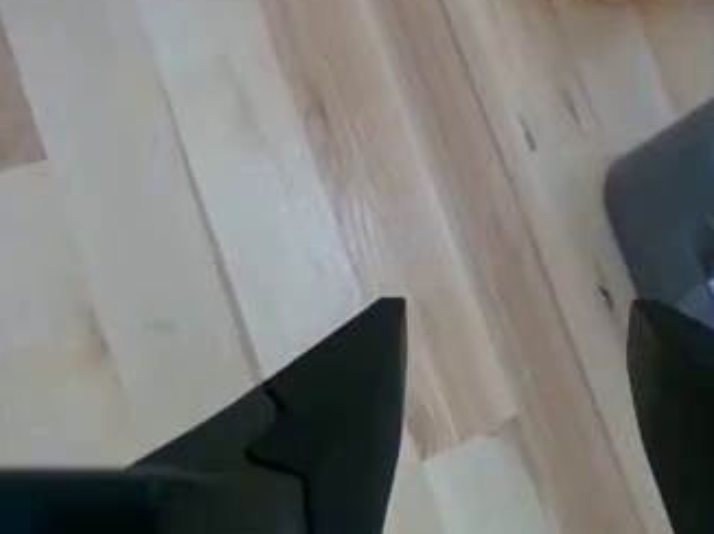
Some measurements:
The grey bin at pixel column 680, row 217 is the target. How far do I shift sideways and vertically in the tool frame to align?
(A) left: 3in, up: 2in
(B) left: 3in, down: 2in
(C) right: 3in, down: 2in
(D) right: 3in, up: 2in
(C) right: 3in, down: 2in
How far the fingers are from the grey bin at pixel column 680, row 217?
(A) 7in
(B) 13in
(A) 7in
